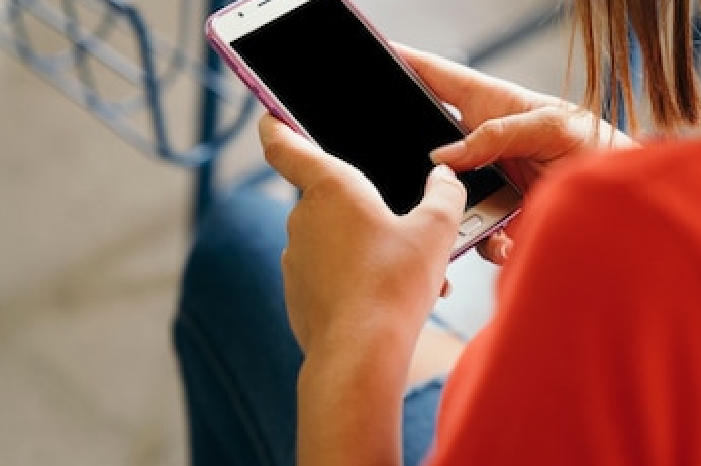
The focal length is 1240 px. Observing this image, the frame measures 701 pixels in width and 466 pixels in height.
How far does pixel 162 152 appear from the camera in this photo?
46.6 inches

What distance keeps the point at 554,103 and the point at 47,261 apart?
88cm

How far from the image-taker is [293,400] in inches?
31.6

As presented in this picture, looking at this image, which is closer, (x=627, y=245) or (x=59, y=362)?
(x=627, y=245)

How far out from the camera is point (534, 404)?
0.38 m

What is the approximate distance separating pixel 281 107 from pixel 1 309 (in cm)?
81

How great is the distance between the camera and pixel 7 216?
5.00ft

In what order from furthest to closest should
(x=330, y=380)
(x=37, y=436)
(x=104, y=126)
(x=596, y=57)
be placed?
1. (x=104, y=126)
2. (x=37, y=436)
3. (x=596, y=57)
4. (x=330, y=380)

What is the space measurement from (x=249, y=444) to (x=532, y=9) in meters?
1.16

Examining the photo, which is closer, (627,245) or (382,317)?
(627,245)

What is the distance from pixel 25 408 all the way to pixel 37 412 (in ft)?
0.05

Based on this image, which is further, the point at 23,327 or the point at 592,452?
the point at 23,327

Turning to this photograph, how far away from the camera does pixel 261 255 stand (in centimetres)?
88

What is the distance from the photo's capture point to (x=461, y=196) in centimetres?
66

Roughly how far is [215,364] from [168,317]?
0.60 m

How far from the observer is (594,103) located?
719mm

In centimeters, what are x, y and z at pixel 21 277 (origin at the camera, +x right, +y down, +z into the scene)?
(-38, 5, 147)

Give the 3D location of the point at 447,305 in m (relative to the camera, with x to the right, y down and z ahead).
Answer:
(0.11, 0.08, 1.35)

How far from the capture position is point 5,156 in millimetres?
1579

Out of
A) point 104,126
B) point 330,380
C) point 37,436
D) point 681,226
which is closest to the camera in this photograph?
point 681,226

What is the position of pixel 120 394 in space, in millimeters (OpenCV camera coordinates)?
(-252, 177, 1387)

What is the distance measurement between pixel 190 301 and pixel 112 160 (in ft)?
2.38

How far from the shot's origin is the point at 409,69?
30.2 inches
